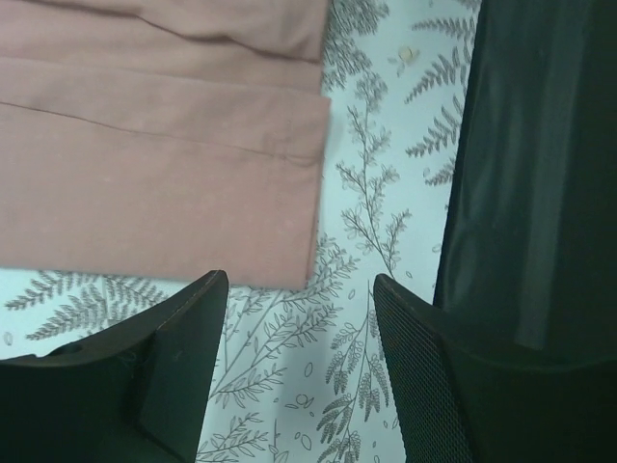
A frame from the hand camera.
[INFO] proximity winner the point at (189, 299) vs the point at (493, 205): the point at (189, 299)
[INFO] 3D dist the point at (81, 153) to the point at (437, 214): 20 centimeters
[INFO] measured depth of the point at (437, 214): 21 centimeters
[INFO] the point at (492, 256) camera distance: 21 centimeters
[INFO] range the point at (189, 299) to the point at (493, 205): 18 centimeters
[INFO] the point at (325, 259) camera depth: 21 centimeters
